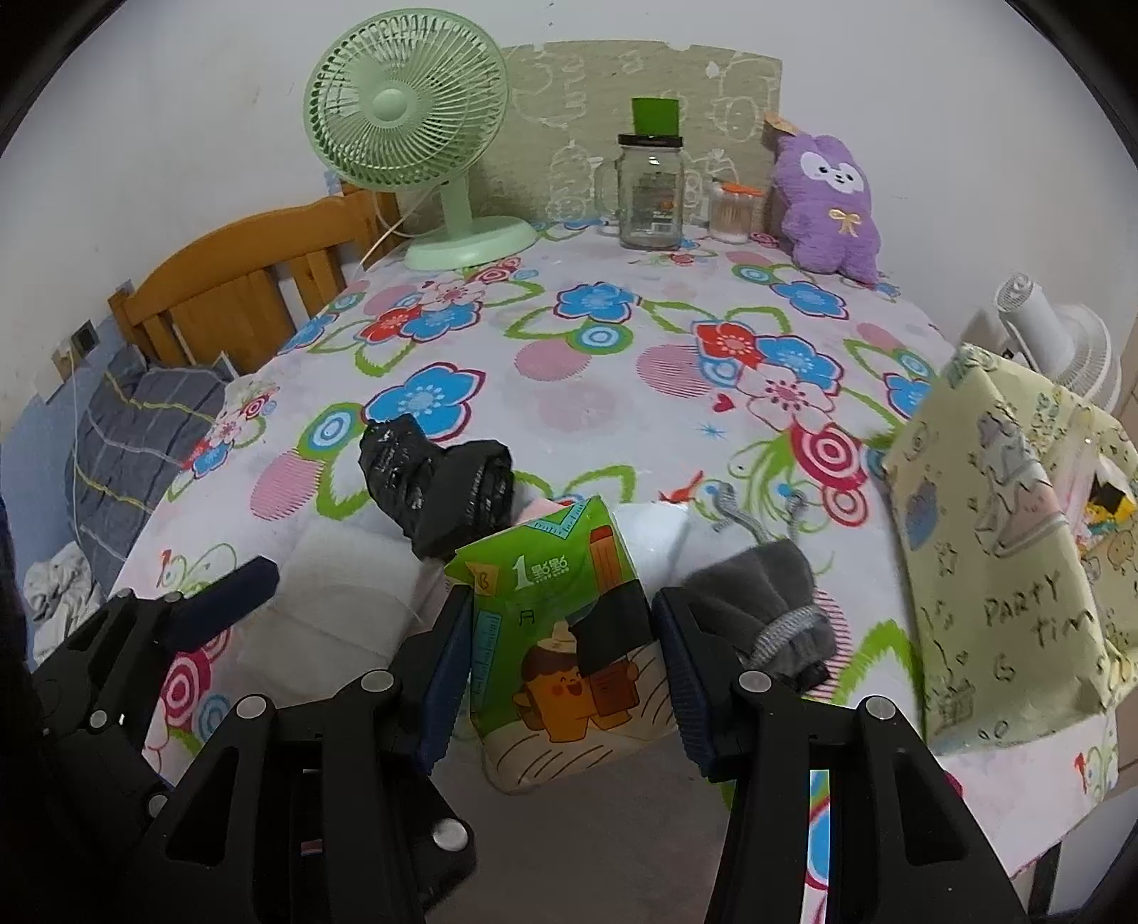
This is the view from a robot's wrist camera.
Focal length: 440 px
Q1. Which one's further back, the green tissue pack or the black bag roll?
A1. the black bag roll

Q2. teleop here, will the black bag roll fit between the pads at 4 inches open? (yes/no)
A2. yes

